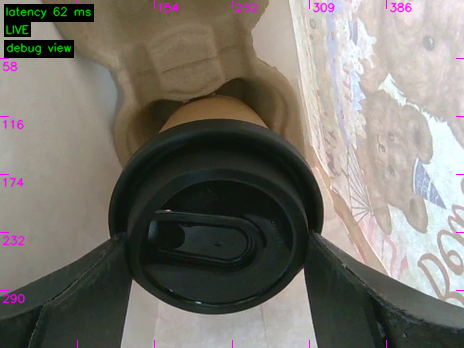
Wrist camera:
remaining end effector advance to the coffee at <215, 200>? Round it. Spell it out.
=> one centimetre
